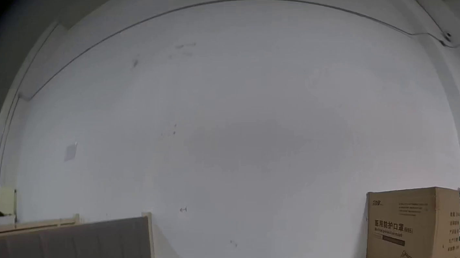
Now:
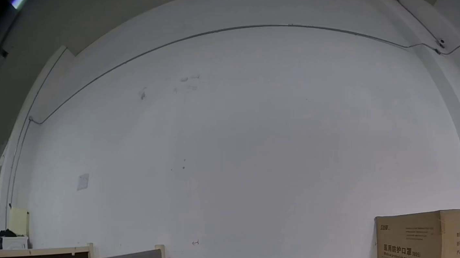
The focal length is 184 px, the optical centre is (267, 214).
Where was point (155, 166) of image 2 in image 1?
[145, 131]
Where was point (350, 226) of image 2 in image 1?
[342, 199]
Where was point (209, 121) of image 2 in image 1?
[203, 86]
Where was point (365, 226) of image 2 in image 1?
[356, 200]
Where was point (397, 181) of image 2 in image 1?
[391, 160]
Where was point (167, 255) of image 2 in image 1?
[154, 222]
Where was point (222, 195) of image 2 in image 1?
[212, 161]
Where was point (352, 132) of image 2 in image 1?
[350, 107]
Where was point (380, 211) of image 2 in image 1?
[372, 187]
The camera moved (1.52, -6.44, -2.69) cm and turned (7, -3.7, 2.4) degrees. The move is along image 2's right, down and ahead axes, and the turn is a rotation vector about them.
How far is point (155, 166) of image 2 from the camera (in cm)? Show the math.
Match in image 1: (145, 131)
Lens distortion: too large to triangulate
Estimated depth ≈ 124.4 cm
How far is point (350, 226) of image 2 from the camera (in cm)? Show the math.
Match in image 1: (342, 199)
Lens distortion: too large to triangulate
Estimated depth ≈ 117.6 cm
